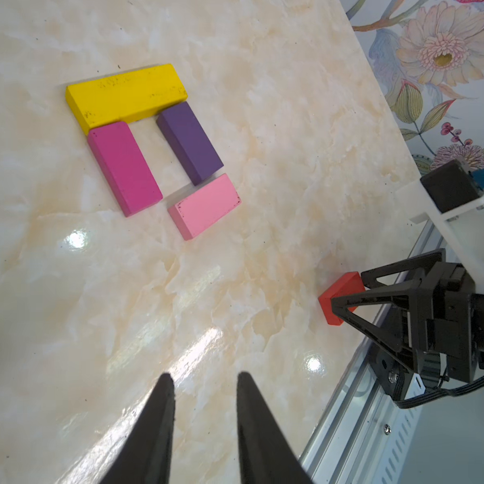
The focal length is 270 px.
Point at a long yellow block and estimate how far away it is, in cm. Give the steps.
Location: (128, 96)
Edge pixels: (72, 111), (181, 82)
Size in pixels = √((181 − 72)² + (111 − 82)²) = 113 px
True size ≈ 9.0 cm
Distance = focal length × true size ÷ size in pixels = 270 × 9.0 ÷ 113 = 21.5 cm
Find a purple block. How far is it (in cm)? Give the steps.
Location: (192, 148)
Edge pixels: (174, 151), (204, 133)
Size in pixels = √((204 − 174)² + (151 − 133)²) = 35 px
True size ≈ 3.1 cm
Distance = focal length × true size ÷ size in pixels = 270 × 3.1 ÷ 35 = 23.9 cm
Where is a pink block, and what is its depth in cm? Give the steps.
Location: (128, 175)
Edge pixels: (104, 176), (143, 156)
Size in pixels = √((143 − 104)² + (176 − 156)²) = 44 px
True size ≈ 3.0 cm
Distance = focal length × true size ÷ size in pixels = 270 × 3.0 ÷ 44 = 18.4 cm
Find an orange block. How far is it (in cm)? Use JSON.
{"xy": [349, 284], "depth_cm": 29.4}
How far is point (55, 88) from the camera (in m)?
0.191
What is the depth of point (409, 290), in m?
0.206
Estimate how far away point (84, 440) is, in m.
0.165
